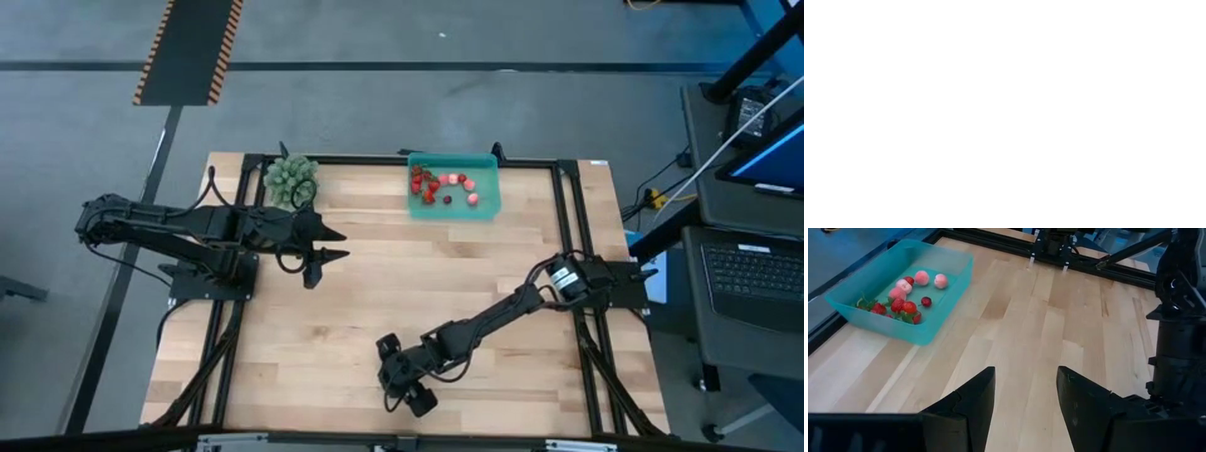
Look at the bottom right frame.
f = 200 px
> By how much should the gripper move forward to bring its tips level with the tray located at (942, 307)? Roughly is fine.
29 cm
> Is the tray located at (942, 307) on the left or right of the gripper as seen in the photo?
left
